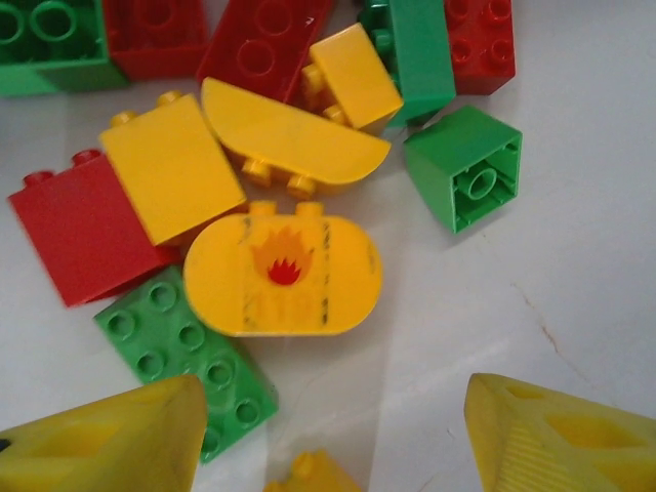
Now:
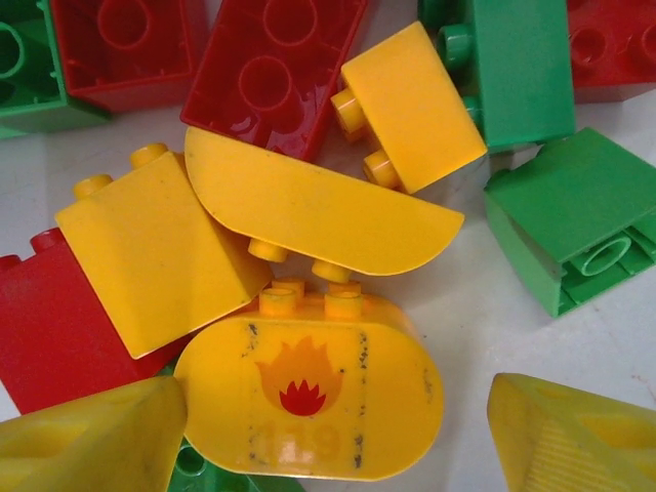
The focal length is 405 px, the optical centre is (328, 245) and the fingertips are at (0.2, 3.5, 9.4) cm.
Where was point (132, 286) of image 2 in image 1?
[157, 187]
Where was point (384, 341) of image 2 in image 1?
[341, 228]
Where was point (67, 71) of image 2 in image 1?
[110, 38]
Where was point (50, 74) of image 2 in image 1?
[96, 40]
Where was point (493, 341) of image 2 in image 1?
[415, 260]
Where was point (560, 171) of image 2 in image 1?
[452, 127]
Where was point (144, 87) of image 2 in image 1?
[166, 55]
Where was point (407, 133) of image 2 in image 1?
[353, 90]
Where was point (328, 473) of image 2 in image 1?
[303, 329]
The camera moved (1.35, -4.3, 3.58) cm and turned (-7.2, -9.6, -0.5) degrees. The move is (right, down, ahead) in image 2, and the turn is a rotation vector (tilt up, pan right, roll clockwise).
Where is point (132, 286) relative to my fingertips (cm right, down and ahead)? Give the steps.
In image 1: (157, 187)
Lens distortion: small
Corrected for the turn = (157, 187) rotated by (7.2, 9.6, 0.5) degrees = (230, 137)
Shift in y = 137 - 286 = -149 px
Pixels from centre = 137 - 245 = -108 px
Depth = (focal length * move down - pixels from centre * move ahead) / shift = (405 * (-4.3) - (-108) * 3.58) / (-149) = (-1741.5 - (-386.64)) / (-149) = -1354.86 / (-149) = 9.1 cm
Right of the camera = (x - centre x) * depth / focal length = (132 - 328) * 9.1 / 405 = -4.4 cm
Down from the camera = (y - centre y) * depth / focal length = (286 - 245) * 9.1 / 405 = 0.9 cm
From the fingertips = (right, down, depth) - fingertips = (-4.4, 0.9, 9.1) - (0.2, 3.5, 9.4) = (-4.6, -2.6, -0.3) cm
Between the fingers? no
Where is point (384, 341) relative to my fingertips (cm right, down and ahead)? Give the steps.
In image 1: (341, 228)
Lens distortion: small
Corrected for the turn = (341, 228) rotated by (7.2, 9.6, 0.5) degrees = (411, 176)
Shift in y = 176 - 341 = -165 px
Pixels from centre = 176 - 245 = -69 px
Depth = (focal length * move down - pixels from centre * move ahead) / shift = (405 * (-4.3) - (-69) * 3.58) / (-165) = (-1741.5 - (-247.02)) / (-165) = -1494.48 / (-165) = 9.1 cm
Right of the camera = (x - centre x) * depth / focal length = (384 - 328) * 9.1 / 405 = 1.3 cm
Down from the camera = (y - centre y) * depth / focal length = (341 - 245) * 9.1 / 405 = 2.2 cm
From the fingertips = (right, down, depth) - fingertips = (1.3, 2.2, 9.1) - (0.2, 3.5, 9.4) = (1.1, -1.3, -0.3) cm
Between the fingers? maybe
